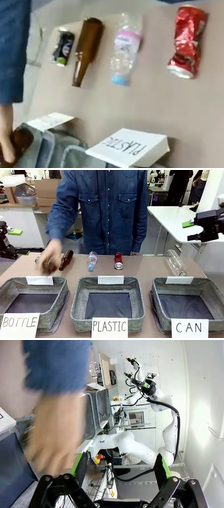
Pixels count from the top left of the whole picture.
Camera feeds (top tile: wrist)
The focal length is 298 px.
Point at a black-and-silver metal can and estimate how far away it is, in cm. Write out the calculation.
Position in the image: (63, 47)
Edge pixels: (57, 65), (68, 31)
Size in the image = sqrt((68 - 57)^2 + (65 - 31)^2) = 36 px
Physical size ≈ 11.6 cm
Depth = focal length * physical size / size in the image = 298 * 11.6 / 36 = 96.0 cm
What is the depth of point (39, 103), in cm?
104.0
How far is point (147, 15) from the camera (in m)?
0.661
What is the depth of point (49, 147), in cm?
88.7
